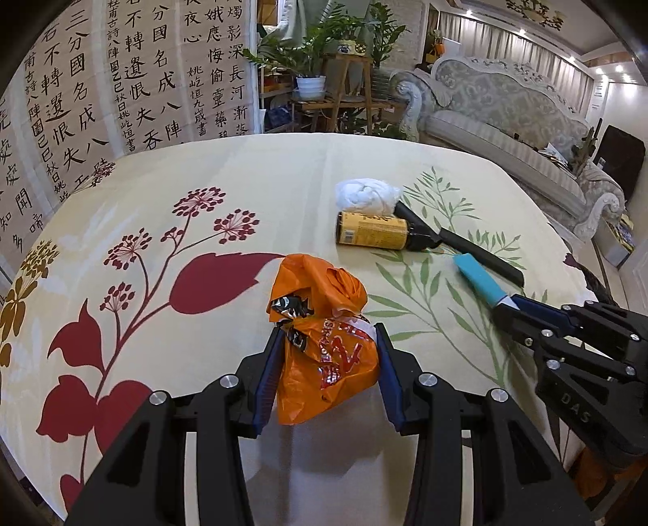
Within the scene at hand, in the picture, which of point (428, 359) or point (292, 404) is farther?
point (428, 359)

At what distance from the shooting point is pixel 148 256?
168 mm

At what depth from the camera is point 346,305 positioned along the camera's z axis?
10.4 centimetres

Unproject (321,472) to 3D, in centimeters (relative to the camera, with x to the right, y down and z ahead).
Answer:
(-0.3, 9.4, 8.9)

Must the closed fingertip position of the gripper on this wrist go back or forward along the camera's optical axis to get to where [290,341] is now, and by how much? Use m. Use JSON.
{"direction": "back", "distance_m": 0.029}

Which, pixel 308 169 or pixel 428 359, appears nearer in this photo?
pixel 428 359

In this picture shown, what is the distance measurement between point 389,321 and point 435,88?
190.6 centimetres

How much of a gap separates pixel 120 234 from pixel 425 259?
0.286 metres

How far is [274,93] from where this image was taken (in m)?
1.096

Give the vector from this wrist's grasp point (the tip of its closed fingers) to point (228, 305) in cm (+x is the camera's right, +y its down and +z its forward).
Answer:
(-6.1, -1.4, 1.5)

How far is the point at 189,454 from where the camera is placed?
0.086 meters

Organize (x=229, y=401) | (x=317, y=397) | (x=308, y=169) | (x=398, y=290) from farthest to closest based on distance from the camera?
1. (x=308, y=169)
2. (x=398, y=290)
3. (x=317, y=397)
4. (x=229, y=401)

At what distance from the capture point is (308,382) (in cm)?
9.2

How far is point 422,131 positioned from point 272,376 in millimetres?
1792

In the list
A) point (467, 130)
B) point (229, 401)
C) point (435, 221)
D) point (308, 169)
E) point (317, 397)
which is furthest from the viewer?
point (467, 130)

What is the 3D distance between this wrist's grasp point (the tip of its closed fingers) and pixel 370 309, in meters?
0.036

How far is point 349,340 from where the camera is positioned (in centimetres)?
9.7

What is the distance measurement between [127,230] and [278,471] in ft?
0.813

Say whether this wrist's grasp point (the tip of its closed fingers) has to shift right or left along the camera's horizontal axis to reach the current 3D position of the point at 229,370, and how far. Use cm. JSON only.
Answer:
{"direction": "left", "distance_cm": 5.2}

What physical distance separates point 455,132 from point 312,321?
1.684 m

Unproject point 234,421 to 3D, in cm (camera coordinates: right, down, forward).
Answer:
(-2.8, 4.4, 6.0)

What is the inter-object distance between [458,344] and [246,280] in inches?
5.67

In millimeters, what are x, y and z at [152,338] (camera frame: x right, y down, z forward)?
(-110, 42, 125)

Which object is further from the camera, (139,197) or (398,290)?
(139,197)

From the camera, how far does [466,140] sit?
1.237 metres

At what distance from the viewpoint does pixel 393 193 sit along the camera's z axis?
18.4 cm

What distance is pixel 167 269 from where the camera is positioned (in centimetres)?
16.1
